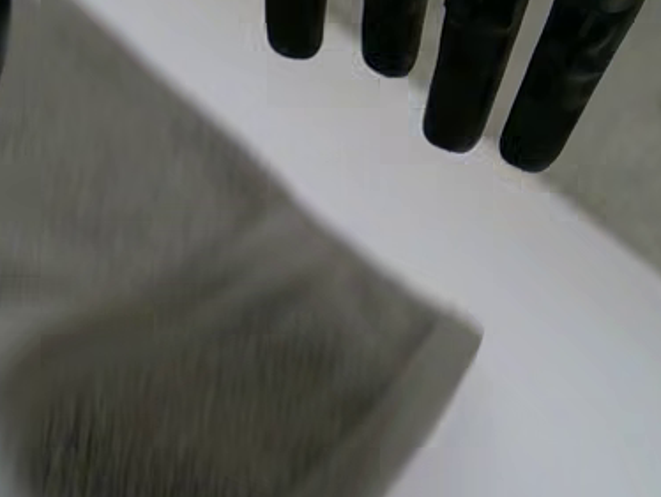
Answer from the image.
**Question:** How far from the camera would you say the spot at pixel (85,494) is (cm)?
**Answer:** about 22 cm

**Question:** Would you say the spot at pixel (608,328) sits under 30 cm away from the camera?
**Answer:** no

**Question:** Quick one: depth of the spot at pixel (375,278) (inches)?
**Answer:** about 16 in

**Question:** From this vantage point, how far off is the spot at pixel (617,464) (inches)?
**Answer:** about 15 in

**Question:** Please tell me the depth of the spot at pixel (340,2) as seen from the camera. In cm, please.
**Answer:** about 64 cm

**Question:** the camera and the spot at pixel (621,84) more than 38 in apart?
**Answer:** no

